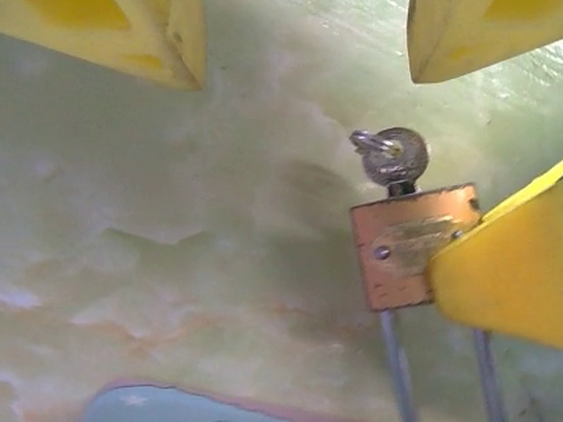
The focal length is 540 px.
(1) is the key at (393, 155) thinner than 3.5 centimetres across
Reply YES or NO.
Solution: YES
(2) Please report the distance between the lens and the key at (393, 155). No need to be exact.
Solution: 13 centimetres
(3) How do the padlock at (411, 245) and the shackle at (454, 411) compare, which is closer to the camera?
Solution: The padlock
